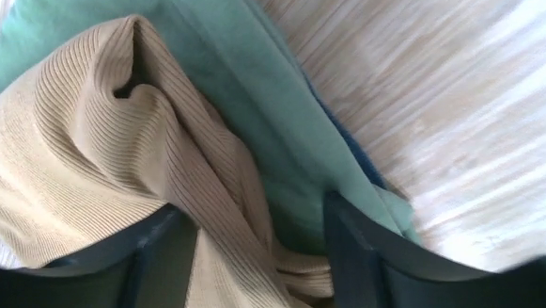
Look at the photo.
Q: Which direction and how far sideways to align the fingertips with the ribbed cloth at [102, 135]?
[a] left: 52 mm [b] right: 52 mm
A: a
